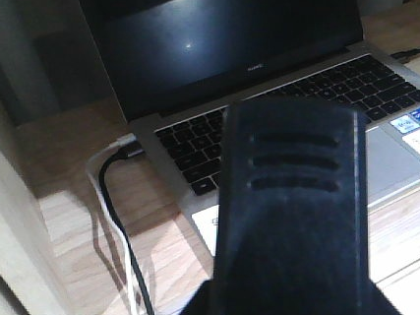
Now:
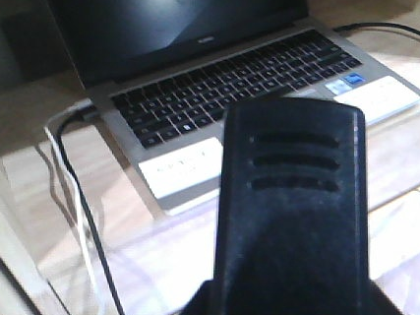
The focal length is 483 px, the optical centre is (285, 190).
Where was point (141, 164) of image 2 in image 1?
[193, 214]
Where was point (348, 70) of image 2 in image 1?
[414, 104]
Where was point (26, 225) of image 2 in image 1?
[68, 285]
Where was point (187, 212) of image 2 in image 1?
hidden
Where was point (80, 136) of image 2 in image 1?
[124, 178]
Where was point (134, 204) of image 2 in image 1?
[188, 262]
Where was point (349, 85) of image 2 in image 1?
[417, 122]
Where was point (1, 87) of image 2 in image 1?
[33, 113]
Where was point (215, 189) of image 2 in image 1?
hidden
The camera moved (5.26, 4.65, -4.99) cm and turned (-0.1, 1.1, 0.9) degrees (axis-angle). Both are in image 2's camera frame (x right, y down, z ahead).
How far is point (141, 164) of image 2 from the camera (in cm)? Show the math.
In image 1: (193, 214)
Lens distortion: small
Without the rotation = (193, 214) rotated by (0.1, -1.1, -0.9) degrees = (184, 215)
Parallax in y = 215 - 164 = 51 px
Pixels from centre = 215 - 190 = 25 px
Depth = (focal length * move down - pixels from centre * move ahead) / parallax = (483 * 4.65 - 25 * (-4.99)) / 51 = (2245.95 - (-124.75)) / 51 = 2370.7 / 51 = 46.5 cm
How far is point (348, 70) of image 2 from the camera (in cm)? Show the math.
In image 1: (414, 104)
Lens distortion: small
Without the rotation = (414, 104) rotated by (0.1, -1.1, -0.9) degrees = (403, 102)
Parallax in x = 403 - 348 = 55 px
Pixels from centre = 403 - 285 = 118 px
Depth = (focal length * move right - pixels from centre * move ahead) / parallax = (483 * 5.26 - 118 * (-4.99)) / 55 = (2540.58 - (-588.82)) / 55 = 3129.4 / 55 = 56.9 cm
